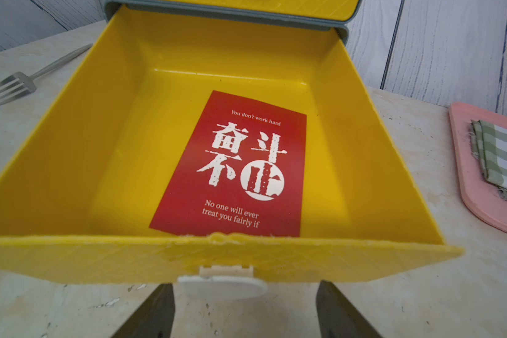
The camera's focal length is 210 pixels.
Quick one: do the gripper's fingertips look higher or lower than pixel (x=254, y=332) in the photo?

Higher.

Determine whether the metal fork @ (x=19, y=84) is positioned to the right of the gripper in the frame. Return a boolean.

False

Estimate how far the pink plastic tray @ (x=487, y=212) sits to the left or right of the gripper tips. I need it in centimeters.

Right by 28.9 cm.

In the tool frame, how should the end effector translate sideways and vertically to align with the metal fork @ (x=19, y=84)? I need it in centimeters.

Left by 33.6 cm; up by 5.5 cm.

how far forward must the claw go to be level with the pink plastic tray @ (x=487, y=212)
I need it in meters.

0.143 m.

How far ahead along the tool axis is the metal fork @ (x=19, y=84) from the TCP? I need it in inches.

10.2 in.

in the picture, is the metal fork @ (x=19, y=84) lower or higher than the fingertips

Higher.

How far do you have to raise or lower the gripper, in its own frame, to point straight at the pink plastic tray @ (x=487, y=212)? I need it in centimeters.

Down by 6.8 cm.

